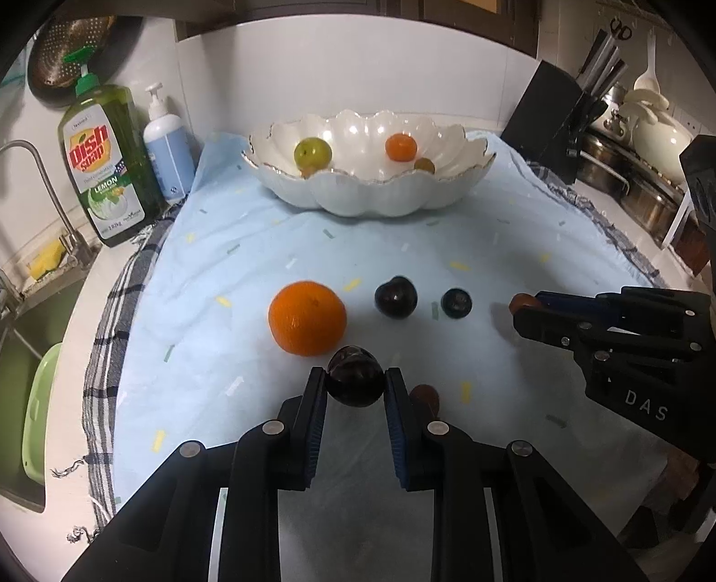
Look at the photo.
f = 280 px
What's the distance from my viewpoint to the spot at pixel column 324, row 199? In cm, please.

22.1 centimetres

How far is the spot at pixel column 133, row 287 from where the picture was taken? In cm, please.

20.7 centimetres

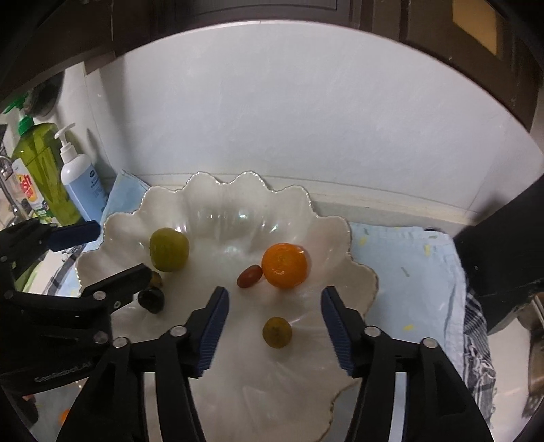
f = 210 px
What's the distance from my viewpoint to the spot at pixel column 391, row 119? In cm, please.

17.4 centimetres

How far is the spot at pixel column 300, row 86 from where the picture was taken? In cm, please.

16.5 centimetres

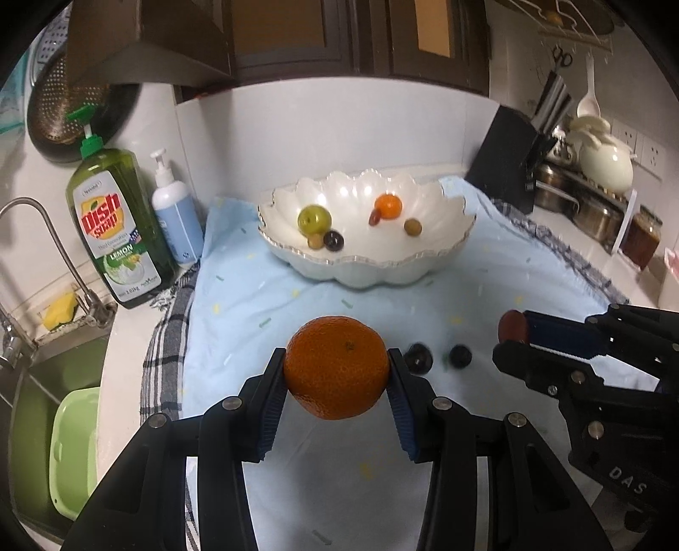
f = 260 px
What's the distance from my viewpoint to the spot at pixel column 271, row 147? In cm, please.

36.6 centimetres

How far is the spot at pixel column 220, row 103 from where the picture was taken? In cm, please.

28.5 centimetres

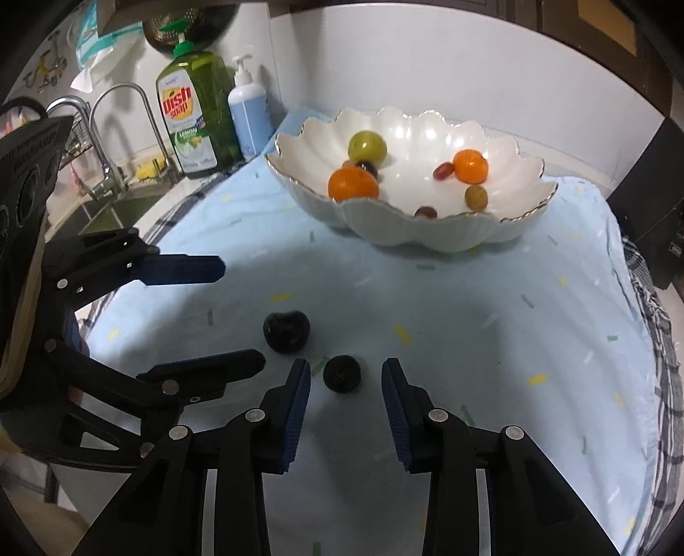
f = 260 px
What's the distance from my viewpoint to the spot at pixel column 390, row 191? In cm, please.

26.5 centimetres

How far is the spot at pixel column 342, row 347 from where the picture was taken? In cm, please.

16.2 centimetres

